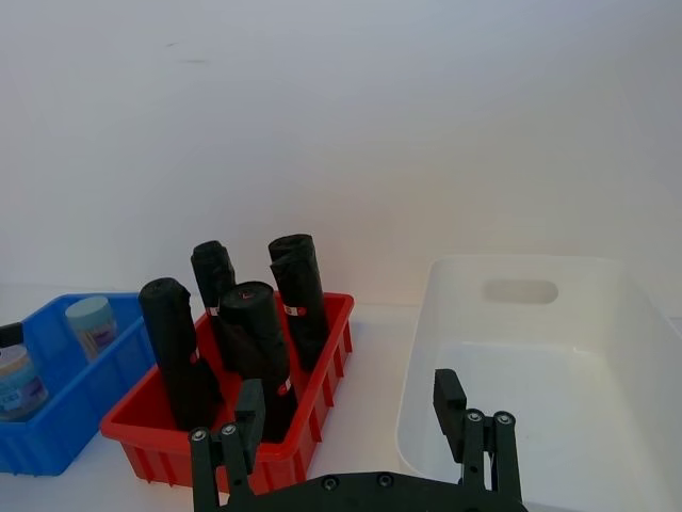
the spot at pixel x=528, y=128-the spot at pixel x=33, y=158 closer to camera = spot at pixel x=528, y=128
the spot at pixel x=569, y=328 distance from viewpoint (cm) = 46.3
the spot at pixel x=80, y=490 distance from lens (cm) = 38.1
closest to lens, the spot at pixel x=243, y=213 or the spot at pixel x=595, y=120 = spot at pixel x=595, y=120
sensor-to-spot at pixel x=577, y=377 distance (cm) = 43.5
